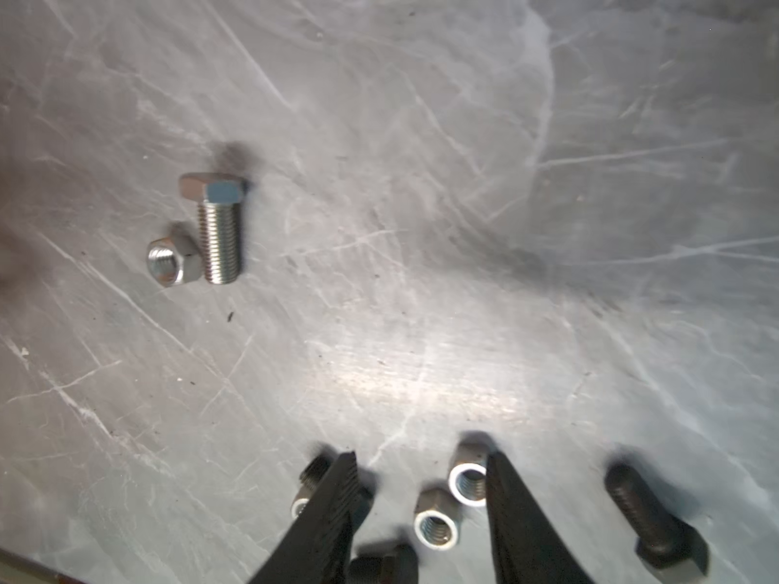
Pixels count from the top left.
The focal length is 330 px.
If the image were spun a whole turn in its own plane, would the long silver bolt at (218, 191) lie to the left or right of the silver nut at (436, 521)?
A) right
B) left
B
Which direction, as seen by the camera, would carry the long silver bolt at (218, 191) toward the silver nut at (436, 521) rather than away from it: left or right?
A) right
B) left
A
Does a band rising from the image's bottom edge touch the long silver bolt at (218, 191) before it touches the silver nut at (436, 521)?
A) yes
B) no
B
